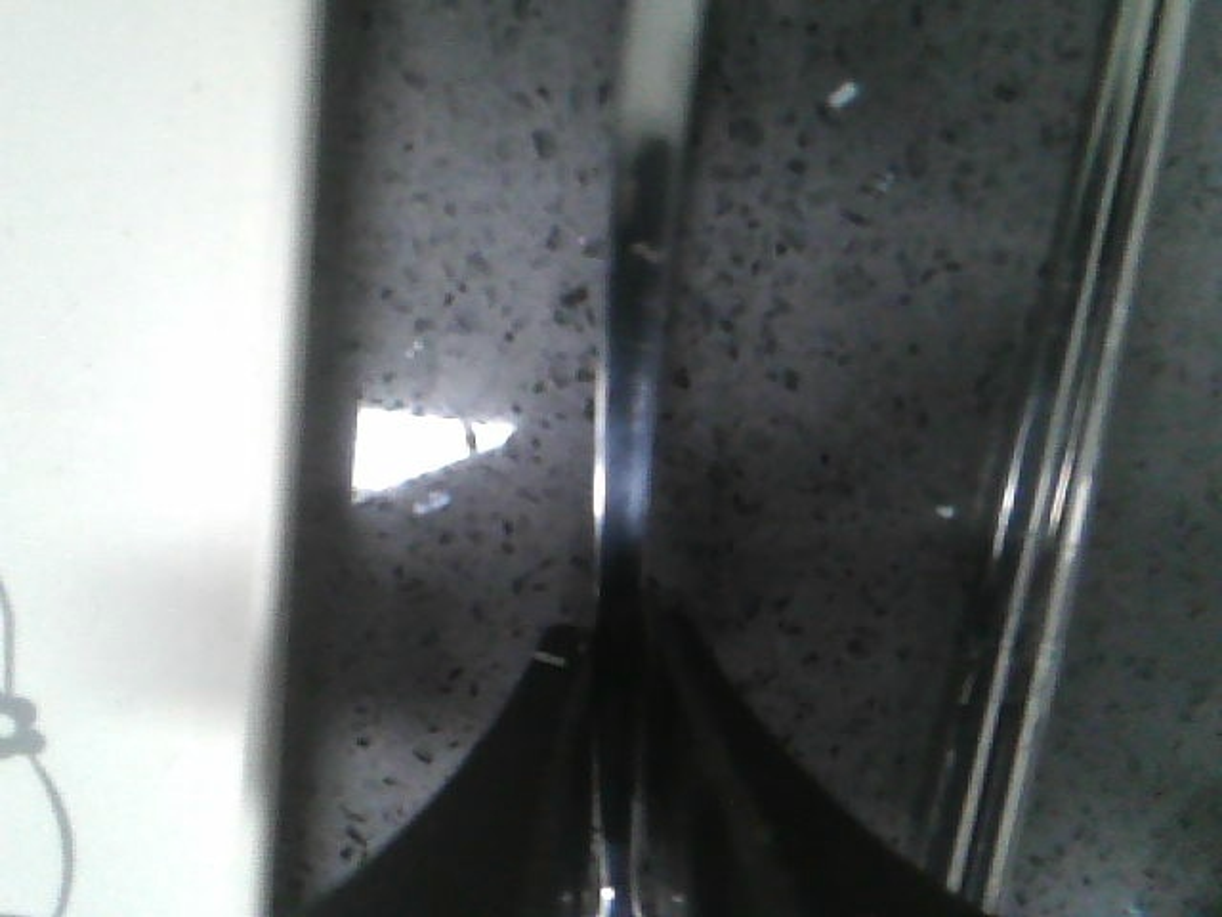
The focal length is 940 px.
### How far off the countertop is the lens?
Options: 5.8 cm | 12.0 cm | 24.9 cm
12.0 cm

